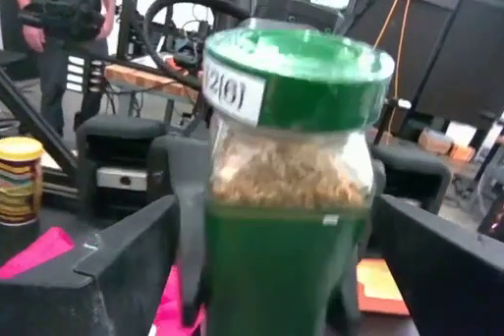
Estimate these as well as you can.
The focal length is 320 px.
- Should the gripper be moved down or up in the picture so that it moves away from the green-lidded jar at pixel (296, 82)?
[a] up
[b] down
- [b] down
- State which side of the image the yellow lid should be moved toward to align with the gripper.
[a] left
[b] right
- [b] right
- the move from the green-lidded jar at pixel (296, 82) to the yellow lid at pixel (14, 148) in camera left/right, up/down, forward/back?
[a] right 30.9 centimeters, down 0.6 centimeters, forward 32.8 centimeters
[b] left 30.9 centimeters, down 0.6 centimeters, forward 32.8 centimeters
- [b] left 30.9 centimeters, down 0.6 centimeters, forward 32.8 centimeters
